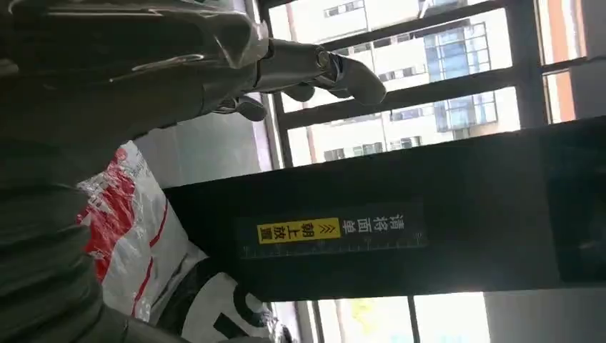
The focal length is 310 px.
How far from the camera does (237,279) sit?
1.163 feet

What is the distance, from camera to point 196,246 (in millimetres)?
363

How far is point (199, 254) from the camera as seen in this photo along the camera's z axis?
0.354m

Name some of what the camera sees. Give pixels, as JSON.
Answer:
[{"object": "windows", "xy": [400, 79]}]
